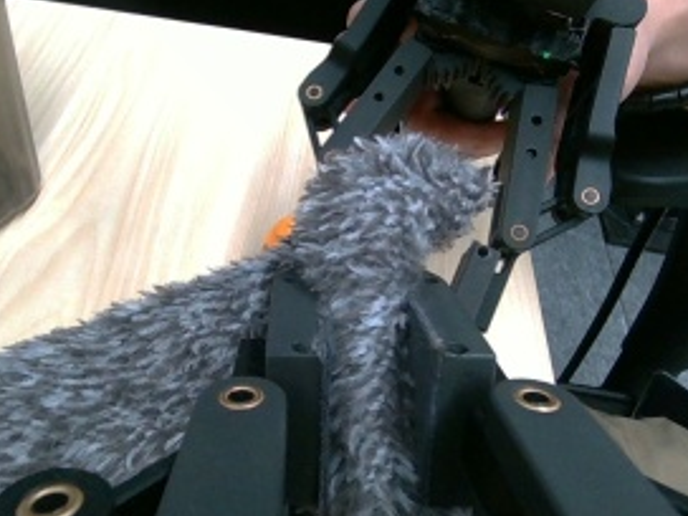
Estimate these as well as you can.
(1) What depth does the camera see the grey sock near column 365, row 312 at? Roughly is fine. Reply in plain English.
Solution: The distance between the lens and the grey sock near column 365, row 312 is 10cm.
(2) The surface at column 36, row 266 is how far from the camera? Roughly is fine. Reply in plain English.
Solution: The surface at column 36, row 266 is at a depth of 25cm.
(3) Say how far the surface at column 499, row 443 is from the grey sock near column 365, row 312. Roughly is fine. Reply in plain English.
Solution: The Euclidean distance from the surface at column 499, row 443 to the grey sock near column 365, row 312 measures 3cm.
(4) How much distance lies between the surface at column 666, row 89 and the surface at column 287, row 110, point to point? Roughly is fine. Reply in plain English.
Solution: In the real scene, the surface at column 666, row 89 and the surface at column 287, row 110 are separated by 21cm, point to point.
